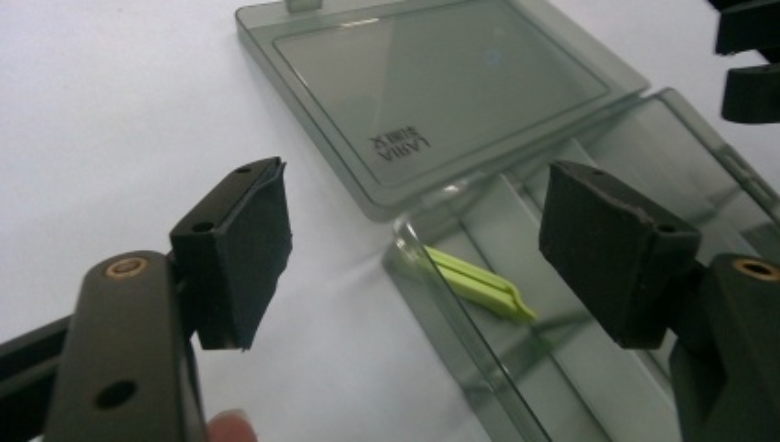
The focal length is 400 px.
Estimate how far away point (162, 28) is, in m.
0.19
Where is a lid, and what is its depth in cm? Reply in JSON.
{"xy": [429, 87], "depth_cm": 22.9}
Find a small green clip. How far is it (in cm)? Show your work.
Location: (477, 284)
Endpoints: (471, 301), (485, 272)
Size in pixels = sqrt((485 - 471)^2 + (301 - 272)^2) = 32 px
Physical size ≈ 1.4 cm
Depth = focal length * physical size / size in pixels = 400 * 1.4 / 32 = 17.5 cm
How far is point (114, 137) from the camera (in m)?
0.16
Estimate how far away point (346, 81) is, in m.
0.21
